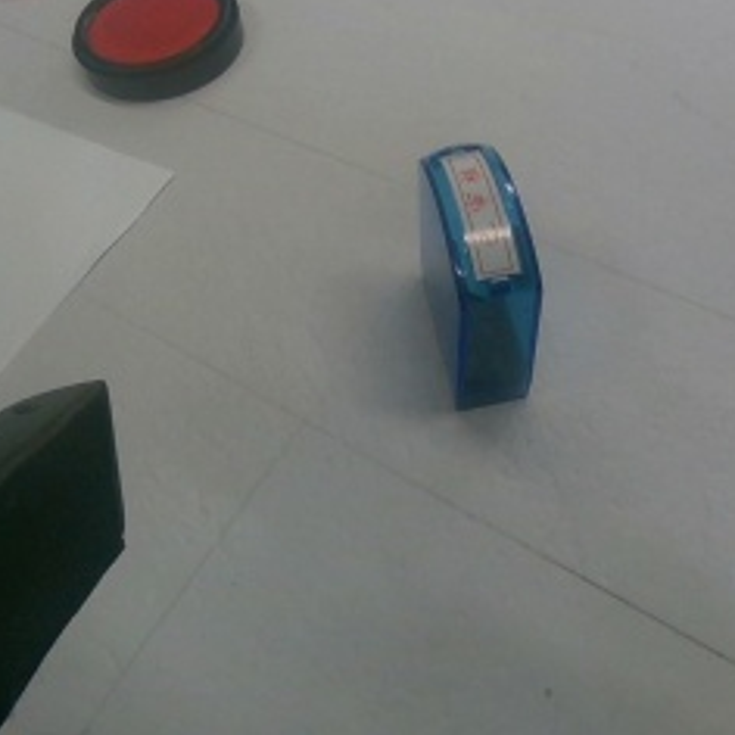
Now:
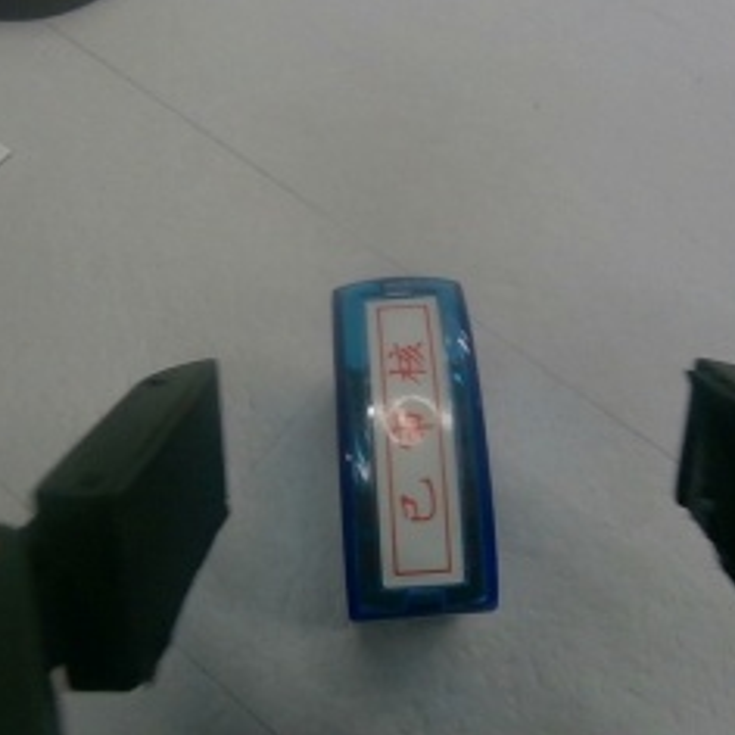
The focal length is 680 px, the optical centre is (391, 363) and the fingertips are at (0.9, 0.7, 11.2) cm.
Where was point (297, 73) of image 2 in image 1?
[356, 101]
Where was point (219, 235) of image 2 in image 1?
[322, 201]
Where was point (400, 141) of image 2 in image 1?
[433, 130]
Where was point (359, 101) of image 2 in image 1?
[401, 111]
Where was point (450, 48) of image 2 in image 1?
[457, 71]
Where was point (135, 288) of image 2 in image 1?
[272, 239]
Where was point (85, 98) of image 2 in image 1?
[218, 136]
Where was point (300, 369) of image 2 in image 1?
[393, 269]
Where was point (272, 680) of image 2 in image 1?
[407, 453]
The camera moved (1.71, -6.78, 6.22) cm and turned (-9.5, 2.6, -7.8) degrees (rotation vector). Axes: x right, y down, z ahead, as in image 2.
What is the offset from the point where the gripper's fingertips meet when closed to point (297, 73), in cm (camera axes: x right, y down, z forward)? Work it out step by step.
Same point in image 1: (356, 101)
Lens distortion: small
Corrected for the turn = (356, 101) rotated by (9.5, -2.6, 7.8) degrees = (368, -44)
Shift in y = -44 - 73 = -117 px
Pixels from centre = -44 - 363 = -407 px
Depth = (focal length * move down - pixels from centre * move ahead) / shift = (680 * (-6.78) - (-407) * 6.22) / (-117) = (-4610.4 - (-2531.54)) / (-117) = -2078.86 / (-117) = 17.8 cm
Right of the camera = (x - centre x) * depth / focal length = (297 - 391) * 17.8 / 680 = -2.5 cm
Down from the camera = (y - centre y) * depth / focal length = (73 - 363) * 17.8 / 680 = -7.6 cm
From the fingertips = (right, down, depth) - fingertips = (-2.5, -7.6, 17.8) - (0.9, 0.7, 11.2) = (-3.4, -8.3, 6.6) cm
Between the fingers? no
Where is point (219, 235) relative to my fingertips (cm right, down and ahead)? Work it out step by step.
Same point in image 1: (322, 201)
Lens distortion: small
Corrected for the turn = (322, 201) rotated by (9.5, -2.6, 7.8) degrees = (318, 64)
Shift in y = 64 - 235 = -171 px
Pixels from centre = 64 - 363 = -299 px
Depth = (focal length * move down - pixels from centre * move ahead) / shift = (680 * (-6.78) - (-299) * 6.22) / (-171) = (-4610.4 - (-1859.78)) / (-171) = -2750.62 / (-171) = 16.1 cm
Right of the camera = (x - centre x) * depth / focal length = (219 - 391) * 16.1 / 680 = -4.1 cm
Down from the camera = (y - centre y) * depth / focal length = (235 - 363) * 16.1 / 680 = -3.0 cm
From the fingertips = (right, down, depth) - fingertips = (-4.1, -3.0, 16.1) - (0.9, 0.7, 11.2) = (-5.0, -3.7, 4.9) cm
Between the fingers? no
